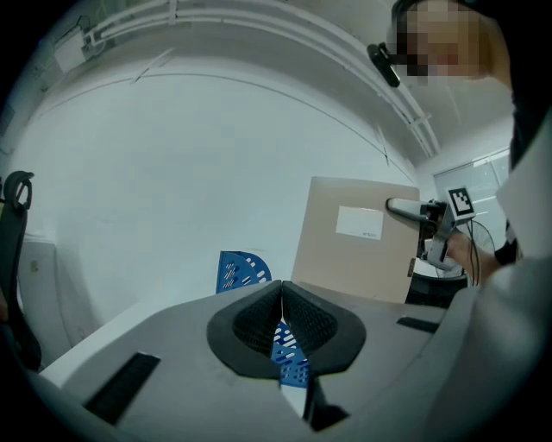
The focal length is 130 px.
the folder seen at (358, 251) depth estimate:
226 millimetres
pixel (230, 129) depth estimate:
581 millimetres
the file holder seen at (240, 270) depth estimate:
266 millimetres
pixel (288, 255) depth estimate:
594 millimetres
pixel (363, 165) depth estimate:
917 millimetres
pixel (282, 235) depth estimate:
598 millimetres
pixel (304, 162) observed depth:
704 millimetres
